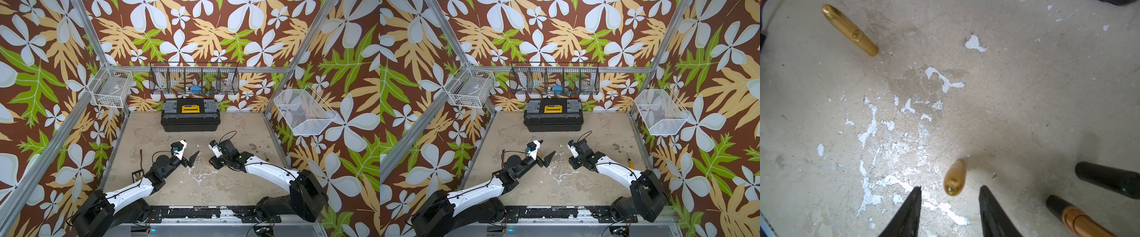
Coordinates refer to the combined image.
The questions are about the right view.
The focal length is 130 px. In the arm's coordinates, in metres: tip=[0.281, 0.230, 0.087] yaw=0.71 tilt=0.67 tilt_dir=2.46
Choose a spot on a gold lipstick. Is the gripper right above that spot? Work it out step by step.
Gold lipstick: pixel (954, 179)
Spot straight below the gripper: (951, 191)
Gap right in the image ≈ 0.002 m
Gap up in the image ≈ 0.007 m
Image right, in the arm's axes = (cos(yaw), sin(yaw)) = (cos(0.71), sin(0.71)) = (0.758, 0.652)
Image up, in the arm's axes = (-sin(yaw), cos(yaw)) = (-0.652, 0.758)
Move = gap right × image right + gap up × image up = 0.002 × (0.758, 0.652) + 0.007 × (-0.652, 0.758) = (-0.003, 0.007) m
New position = tip + move = (0.281, 0.230) + (-0.003, 0.007) = (0.278, 0.237) m
Distance to move = √((-0.003)² + 0.007²) = 0.008 m
Lined up (within 0.02 m)? 0.008 < 0.02, so yes
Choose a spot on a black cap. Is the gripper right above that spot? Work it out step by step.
Black cap: pixel (1057, 206)
Spot straight below the gripper: (951, 191)
Gap right in the image ≈ 0.102 m
Gap up in the image ≈ -0.024 m
Image right, in the arm's axes = (cos(yaw), sin(yaw)) = (cos(0.71), sin(0.71)) = (0.758, 0.652)
Image up, in the arm's axes = (-sin(yaw), cos(yaw)) = (-0.652, 0.758)
Move = gap right × image right + gap up × image up = 0.102 × (0.758, 0.652) + (-0.024) × (-0.652, 0.758) = (0.093, 0.048) m
New position = tip + move = (0.281, 0.230) + (0.093, 0.048) = (0.374, 0.278) m
Distance to move = √(0.093² + 0.048²) = 0.105 m
Lined up (within 0.02 m)? 0.105 ≥ 0.02, so no
